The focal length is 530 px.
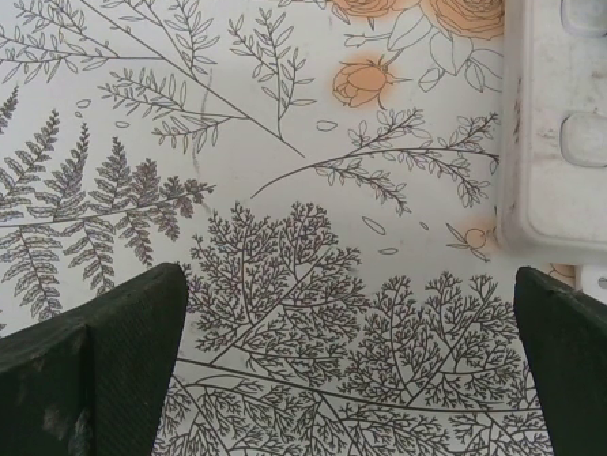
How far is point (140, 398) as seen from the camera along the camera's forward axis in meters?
0.122

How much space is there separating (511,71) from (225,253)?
110mm

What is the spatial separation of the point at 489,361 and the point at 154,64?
0.155 metres

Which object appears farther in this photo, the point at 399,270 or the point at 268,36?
the point at 268,36

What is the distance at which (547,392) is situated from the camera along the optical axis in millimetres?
119

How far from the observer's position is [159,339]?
0.134 m

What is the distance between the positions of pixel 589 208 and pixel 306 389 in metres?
0.098

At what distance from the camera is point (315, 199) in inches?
7.07

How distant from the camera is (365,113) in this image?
0.185 metres

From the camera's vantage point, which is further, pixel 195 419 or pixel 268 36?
pixel 268 36

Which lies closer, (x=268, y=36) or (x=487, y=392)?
(x=487, y=392)

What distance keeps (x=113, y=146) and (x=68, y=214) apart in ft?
0.091

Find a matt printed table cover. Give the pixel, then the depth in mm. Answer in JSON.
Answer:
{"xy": [308, 72], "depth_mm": 190}

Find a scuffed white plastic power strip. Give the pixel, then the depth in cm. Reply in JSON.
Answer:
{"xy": [580, 202], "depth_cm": 14.1}

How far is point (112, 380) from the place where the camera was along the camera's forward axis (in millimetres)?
109

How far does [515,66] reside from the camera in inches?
6.30

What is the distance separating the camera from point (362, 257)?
17.4 centimetres

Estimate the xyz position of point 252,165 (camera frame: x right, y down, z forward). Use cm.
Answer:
(-1.7, -2.2, 18.5)

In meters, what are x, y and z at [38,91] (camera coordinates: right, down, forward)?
(-0.096, -0.050, 0.199)
